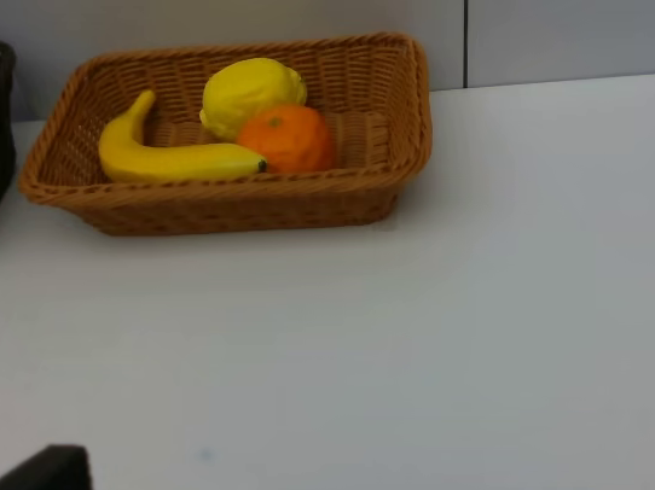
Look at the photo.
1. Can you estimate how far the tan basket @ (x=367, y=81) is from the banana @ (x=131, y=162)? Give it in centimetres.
21.4
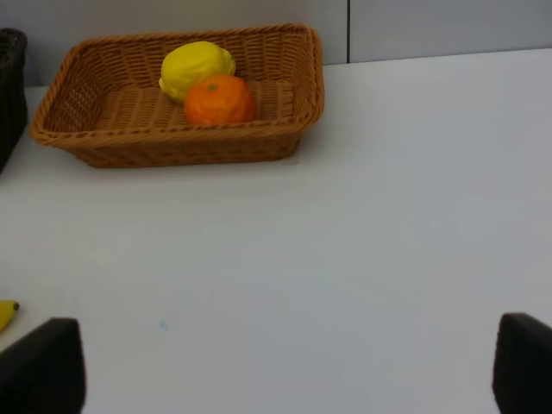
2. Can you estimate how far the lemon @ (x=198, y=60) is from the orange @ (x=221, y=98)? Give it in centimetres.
6.7
